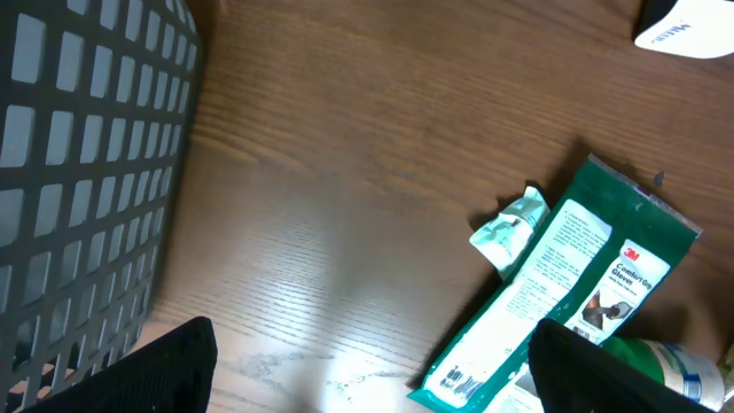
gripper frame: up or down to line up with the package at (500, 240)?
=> Down
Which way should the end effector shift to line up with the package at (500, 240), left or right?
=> Right
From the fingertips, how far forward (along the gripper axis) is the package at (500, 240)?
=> 23.5 cm
